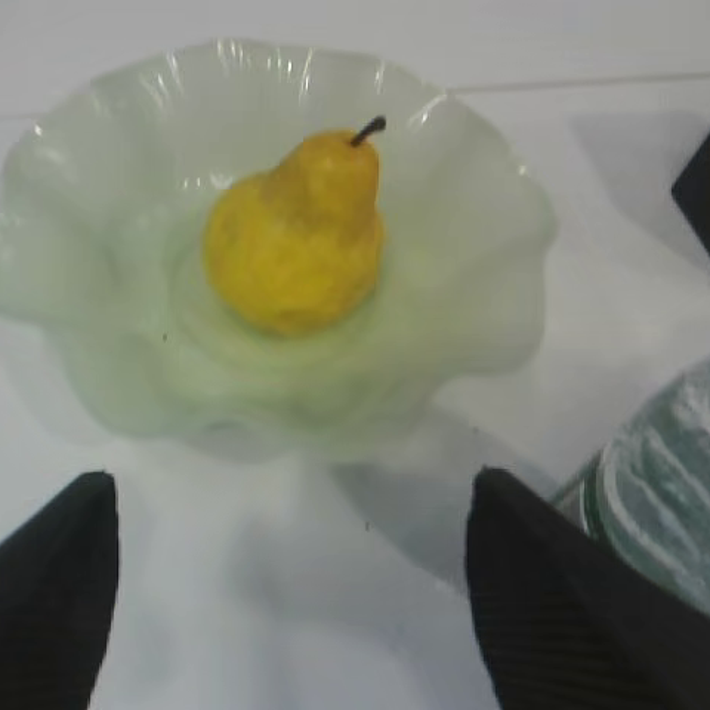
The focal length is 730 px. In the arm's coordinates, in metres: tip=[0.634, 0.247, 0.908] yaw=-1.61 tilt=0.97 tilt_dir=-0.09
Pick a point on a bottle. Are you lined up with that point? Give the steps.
Bottle: pixel (666, 494)
Spot straight below the gripper: (254, 675)
Gap right in the image ≈ 0.089 m
Gap up in the image ≈ 0.024 m
Image right, in the arm's axes = (cos(yaw), sin(yaw)) = (cos(-1.61), sin(-1.61)) = (-0.039, -0.999)
Image up, in the arm's axes = (-sin(yaw), cos(yaw)) = (0.999, -0.039)
Move = gap right × image right + gap up × image up = 0.089 × (-0.039, -0.999) + 0.024 × (0.999, -0.039) = (0.021, -0.090) m
New position = tip + move = (0.634, 0.247) + (0.021, -0.090) = (0.655, 0.157) m
Length of the move = √(0.021² + (-0.090)²) = 0.092 m
Lined up (within 0.02 m)? 0.092 ≥ 0.02, so no
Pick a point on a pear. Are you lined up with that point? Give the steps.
Pear: pixel (295, 235)
Spot straight below the gripper: (254, 675)
Gap right in the image ≈ 0.008 m
Gap up in the image ≈ 0.135 m
Image right, in the arm's axes = (cos(yaw), sin(yaw)) = (cos(-1.61), sin(-1.61)) = (-0.039, -0.999)
Image up, in the arm's axes = (-sin(yaw), cos(yaw)) = (0.999, -0.039)
Move = gap right × image right + gap up × image up = 0.008 × (-0.039, -0.999) + 0.135 × (0.999, -0.039) = (0.135, -0.013) m
New position = tip + move = (0.634, 0.247) + (0.135, -0.013) = (0.769, 0.234) m
Length of the move = √(0.135² + (-0.013)²) = 0.136 m
Lined up (within 0.02 m)? 0.136 ≥ 0.02, so no
